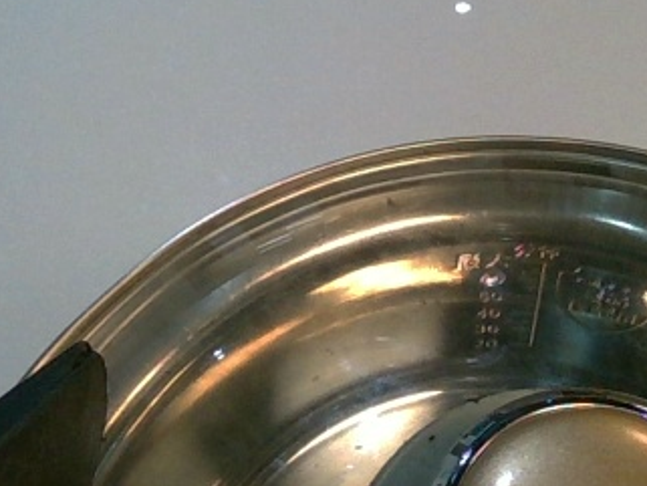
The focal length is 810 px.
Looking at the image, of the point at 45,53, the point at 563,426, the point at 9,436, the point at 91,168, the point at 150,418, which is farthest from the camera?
the point at 45,53

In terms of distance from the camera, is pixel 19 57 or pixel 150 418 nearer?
pixel 150 418

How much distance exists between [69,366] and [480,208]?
0.133 m

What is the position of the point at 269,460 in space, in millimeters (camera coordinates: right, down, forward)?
(-14, 58, 219)

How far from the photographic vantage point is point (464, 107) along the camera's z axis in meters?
0.435

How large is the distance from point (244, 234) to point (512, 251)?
6.9 centimetres

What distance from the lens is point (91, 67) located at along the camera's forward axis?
19.27 inches

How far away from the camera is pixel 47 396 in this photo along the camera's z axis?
0.288 ft

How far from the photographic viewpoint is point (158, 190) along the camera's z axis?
1.378 feet

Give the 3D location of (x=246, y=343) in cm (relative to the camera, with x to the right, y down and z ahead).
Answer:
(-1.9, 2.5, 20.5)

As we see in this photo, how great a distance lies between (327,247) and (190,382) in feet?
0.155

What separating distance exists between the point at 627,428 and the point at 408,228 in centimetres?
11.1

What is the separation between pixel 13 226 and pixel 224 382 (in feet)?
0.829

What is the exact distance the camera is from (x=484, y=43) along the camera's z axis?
0.466 meters

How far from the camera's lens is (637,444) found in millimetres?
99

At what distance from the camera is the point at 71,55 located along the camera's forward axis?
0.499 m

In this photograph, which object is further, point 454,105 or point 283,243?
point 454,105

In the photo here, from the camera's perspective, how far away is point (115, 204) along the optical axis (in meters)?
0.417

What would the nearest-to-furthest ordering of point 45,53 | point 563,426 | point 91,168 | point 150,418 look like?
point 563,426 < point 150,418 < point 91,168 < point 45,53

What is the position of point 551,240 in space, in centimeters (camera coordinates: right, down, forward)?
(5.9, -0.1, 20.6)

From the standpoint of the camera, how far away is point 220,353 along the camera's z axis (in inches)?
7.96

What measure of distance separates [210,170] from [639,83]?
23.9 centimetres

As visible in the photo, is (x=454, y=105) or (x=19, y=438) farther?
(x=454, y=105)
